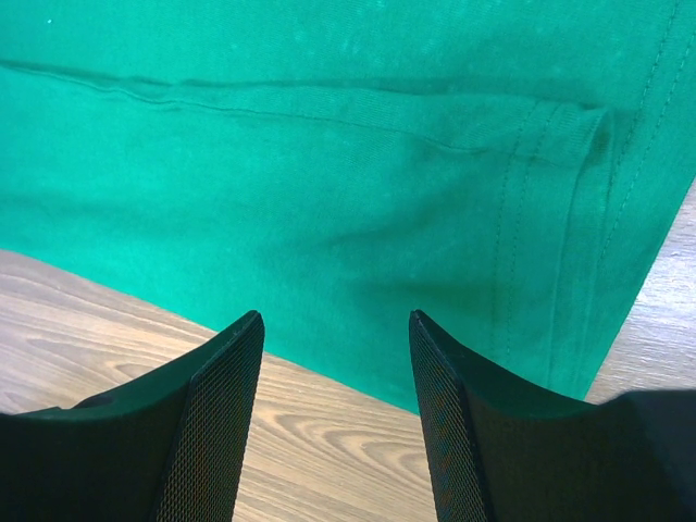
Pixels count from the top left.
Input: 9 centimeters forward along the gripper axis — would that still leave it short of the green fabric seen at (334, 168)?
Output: No
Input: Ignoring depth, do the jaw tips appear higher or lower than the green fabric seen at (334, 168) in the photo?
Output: Lower
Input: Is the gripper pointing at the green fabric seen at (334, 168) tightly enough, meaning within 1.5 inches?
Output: Yes
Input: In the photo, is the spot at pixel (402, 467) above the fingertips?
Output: No
